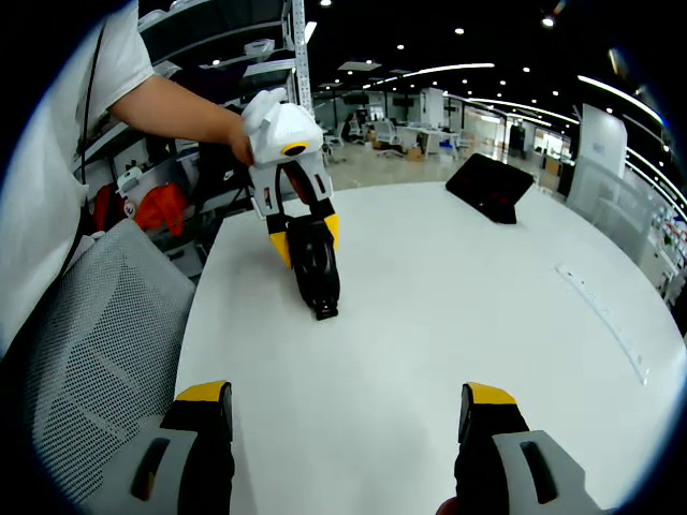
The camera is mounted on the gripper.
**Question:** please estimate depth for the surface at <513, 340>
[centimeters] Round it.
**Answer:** 19 centimeters

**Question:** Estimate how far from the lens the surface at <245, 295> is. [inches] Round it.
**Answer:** 11 inches

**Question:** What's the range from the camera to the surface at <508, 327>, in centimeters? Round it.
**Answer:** 20 centimeters

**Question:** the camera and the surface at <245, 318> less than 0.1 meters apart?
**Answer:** No

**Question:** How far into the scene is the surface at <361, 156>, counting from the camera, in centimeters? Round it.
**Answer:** 396 centimeters

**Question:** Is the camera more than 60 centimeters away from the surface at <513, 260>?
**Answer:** No

